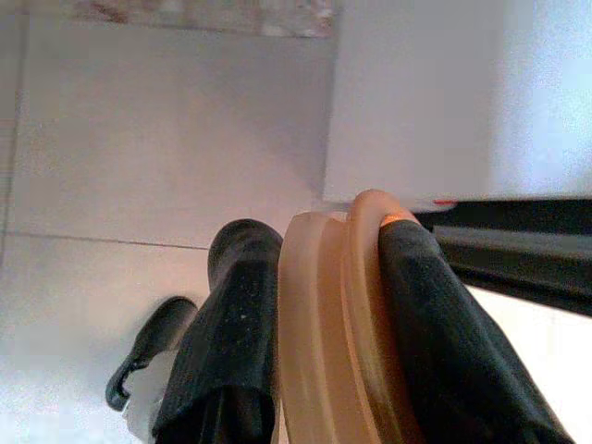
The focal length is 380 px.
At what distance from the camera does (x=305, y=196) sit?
0.702 m

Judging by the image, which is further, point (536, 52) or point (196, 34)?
point (196, 34)

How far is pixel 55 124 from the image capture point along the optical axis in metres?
0.601

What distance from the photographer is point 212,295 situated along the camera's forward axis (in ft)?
0.238

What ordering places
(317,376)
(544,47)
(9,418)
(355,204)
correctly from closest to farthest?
(317,376), (355,204), (544,47), (9,418)

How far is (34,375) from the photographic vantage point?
599 mm

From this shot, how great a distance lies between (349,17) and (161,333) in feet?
2.051

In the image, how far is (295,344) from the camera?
6.6 cm

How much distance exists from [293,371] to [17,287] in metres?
0.694

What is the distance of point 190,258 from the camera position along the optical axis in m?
0.652

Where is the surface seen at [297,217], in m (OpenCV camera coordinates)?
(-0.001, -0.002, 0.098)

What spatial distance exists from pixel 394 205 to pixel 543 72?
292mm

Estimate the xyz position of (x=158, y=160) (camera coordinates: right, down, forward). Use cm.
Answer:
(-24.3, -10.8, 63.5)

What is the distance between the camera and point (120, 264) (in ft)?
2.044

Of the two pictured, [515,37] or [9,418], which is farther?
[9,418]

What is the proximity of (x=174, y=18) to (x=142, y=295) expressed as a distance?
0.477 meters

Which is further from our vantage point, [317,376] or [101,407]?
[101,407]

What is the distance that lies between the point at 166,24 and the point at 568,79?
605 millimetres

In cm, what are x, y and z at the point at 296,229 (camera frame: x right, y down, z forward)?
(-0.1, 0.1, 9.1)

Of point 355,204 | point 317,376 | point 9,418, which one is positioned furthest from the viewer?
point 9,418

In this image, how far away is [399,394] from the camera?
2.43 inches

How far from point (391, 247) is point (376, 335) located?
0.068 feet

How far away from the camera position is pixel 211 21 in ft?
2.149
